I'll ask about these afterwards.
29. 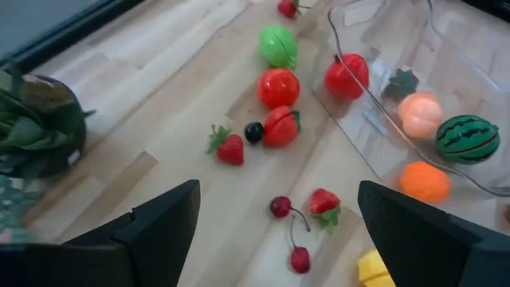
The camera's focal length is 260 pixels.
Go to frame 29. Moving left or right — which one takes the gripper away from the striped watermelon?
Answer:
Left.
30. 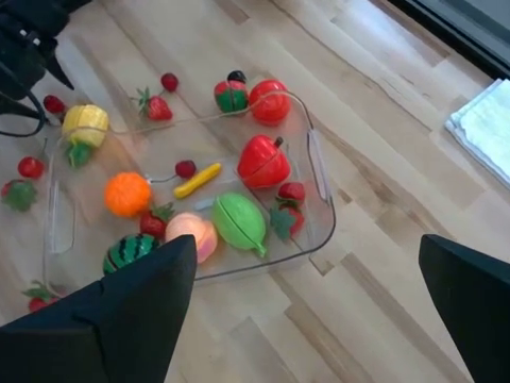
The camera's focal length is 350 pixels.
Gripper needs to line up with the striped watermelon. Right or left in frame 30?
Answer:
Left.
